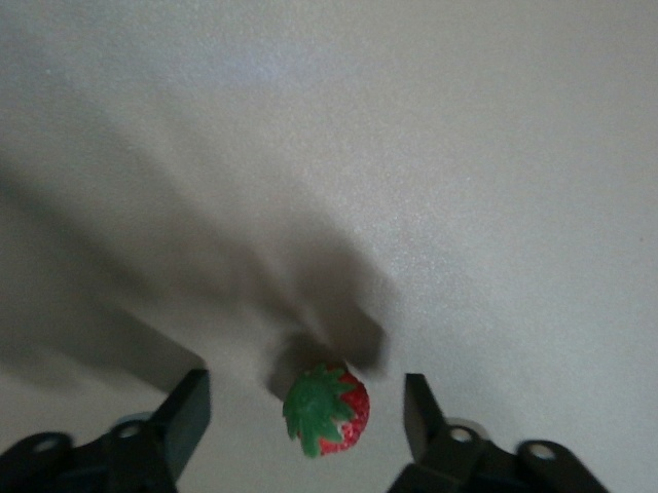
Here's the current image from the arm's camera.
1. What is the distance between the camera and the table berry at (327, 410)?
Approx. 13.2 centimeters.
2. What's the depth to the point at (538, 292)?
Approx. 16.3 centimeters.
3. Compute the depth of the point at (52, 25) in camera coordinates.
Approx. 10.8 centimeters.
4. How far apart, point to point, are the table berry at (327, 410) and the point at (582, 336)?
Approx. 12.1 centimeters.
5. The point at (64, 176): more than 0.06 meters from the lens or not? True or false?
True.
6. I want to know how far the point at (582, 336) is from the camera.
Approx. 17.5 centimeters.
